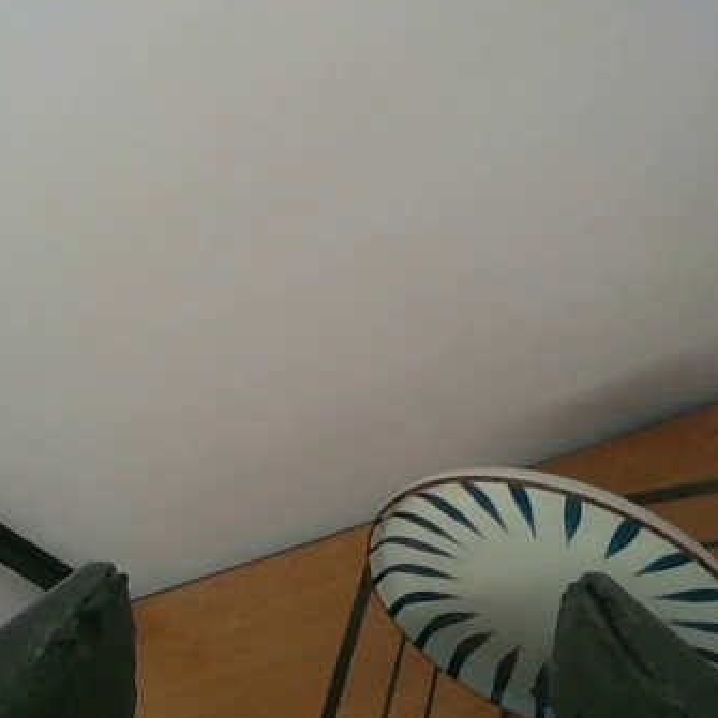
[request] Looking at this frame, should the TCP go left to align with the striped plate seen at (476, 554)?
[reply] No.
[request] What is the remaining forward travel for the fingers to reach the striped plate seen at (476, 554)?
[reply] Roughly 0.256 meters ahead of the tips.
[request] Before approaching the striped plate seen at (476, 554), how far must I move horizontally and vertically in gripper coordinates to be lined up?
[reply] The gripper should go 0.067 meters to the right and 0.235 meters down.
